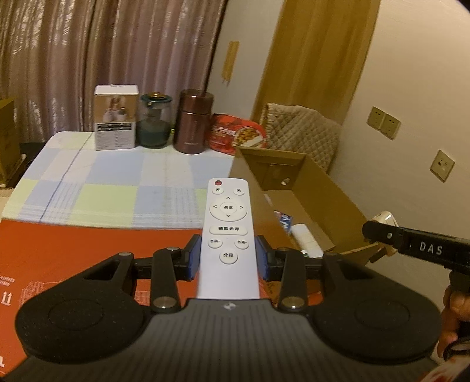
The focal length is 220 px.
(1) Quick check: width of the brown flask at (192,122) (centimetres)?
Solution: About 10.8 centimetres, judging by the image.
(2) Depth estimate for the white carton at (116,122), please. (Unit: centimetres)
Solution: Close to 57.0 centimetres.
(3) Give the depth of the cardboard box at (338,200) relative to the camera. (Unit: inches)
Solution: It's about 18.6 inches away.
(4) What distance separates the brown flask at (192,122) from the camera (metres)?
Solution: 0.648 metres from the camera.
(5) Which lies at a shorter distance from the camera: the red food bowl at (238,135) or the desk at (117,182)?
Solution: I'd say the desk.
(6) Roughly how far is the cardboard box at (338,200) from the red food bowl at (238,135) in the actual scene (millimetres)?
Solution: I'd say 399 millimetres.
